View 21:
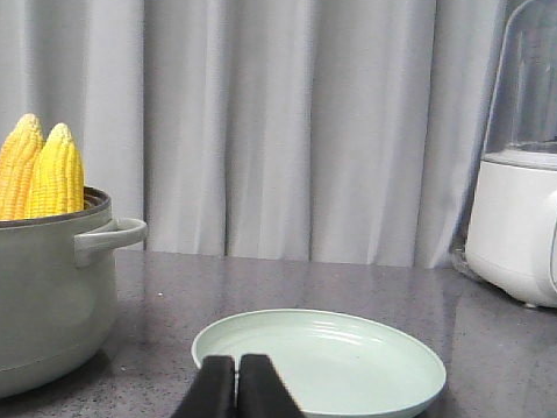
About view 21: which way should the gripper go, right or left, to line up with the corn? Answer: Left
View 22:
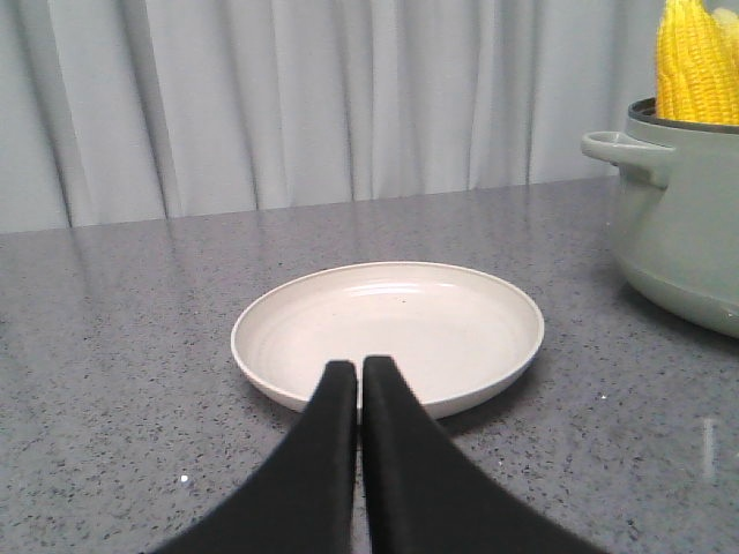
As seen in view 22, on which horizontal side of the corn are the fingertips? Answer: Left
